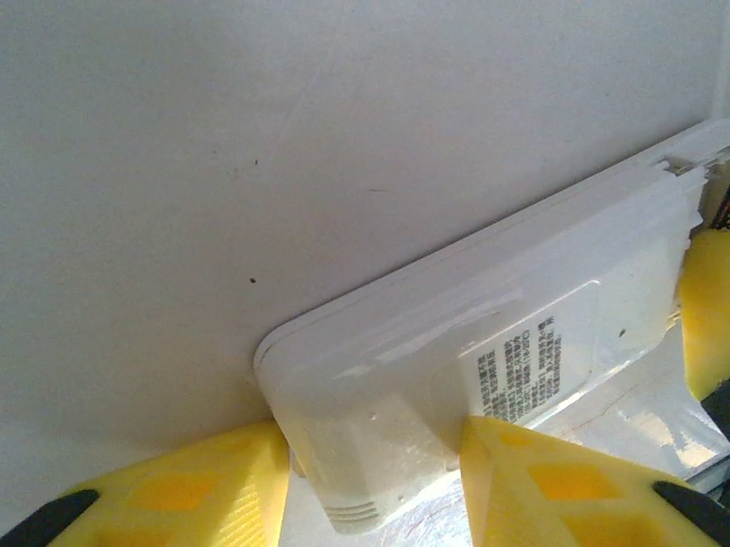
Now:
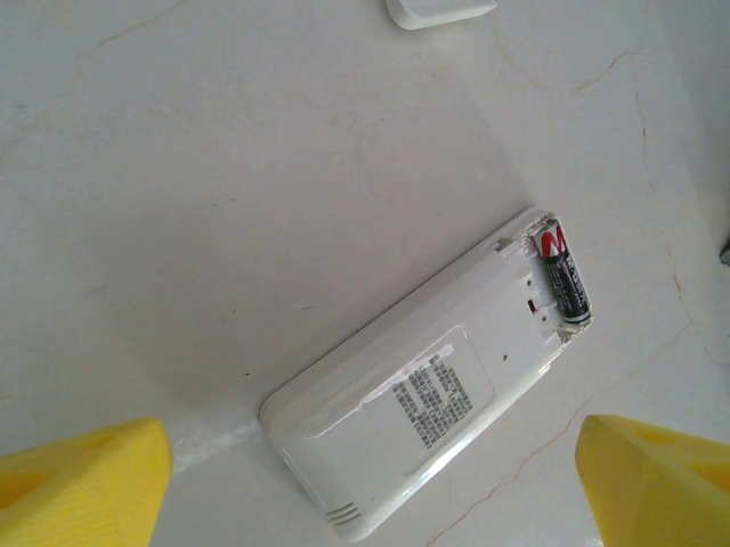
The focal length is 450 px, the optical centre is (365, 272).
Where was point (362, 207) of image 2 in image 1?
[512, 36]
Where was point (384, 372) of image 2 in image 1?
[477, 330]
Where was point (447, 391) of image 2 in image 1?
[541, 369]
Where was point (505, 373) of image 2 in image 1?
[611, 353]
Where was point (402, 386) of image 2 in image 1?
[491, 356]
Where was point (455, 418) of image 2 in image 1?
[534, 404]
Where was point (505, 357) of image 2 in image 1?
[622, 332]
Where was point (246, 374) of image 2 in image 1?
[248, 283]
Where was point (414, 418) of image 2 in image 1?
[488, 400]
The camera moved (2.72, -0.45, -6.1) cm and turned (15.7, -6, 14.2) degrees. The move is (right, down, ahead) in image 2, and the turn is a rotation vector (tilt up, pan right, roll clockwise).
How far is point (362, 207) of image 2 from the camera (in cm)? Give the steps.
Match in image 1: (512, 36)
Lens distortion: small
Without the rotation = (512, 36) rotated by (-15.7, 6, -14.2) degrees = (503, 140)
Parallax in x = 503 - 362 = 141 px
Pixels from centre = 503 - 365 = 138 px
Depth = (focal length * move right - pixels from centre * move ahead) / parallax = (450 * 2.72 - 138 * (-6.1)) / 141 = (1224 - (-841.8)) / 141 = 2065.8 / 141 = 14.7 cm
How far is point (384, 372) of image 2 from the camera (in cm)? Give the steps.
Match in image 1: (477, 330)
Lens distortion: small
Without the rotation = (477, 330) rotated by (-15.7, 6, -14.2) degrees = (567, 427)
Parallax in x = 567 - 384 = 183 px
Pixels from centre = 567 - 365 = 202 px
Depth = (focal length * move right - pixels from centre * move ahead) / parallax = (450 * 2.72 - 202 * (-6.1)) / 183 = (1224 - (-1232.2)) / 183 = 2456.2 / 183 = 13.4 cm
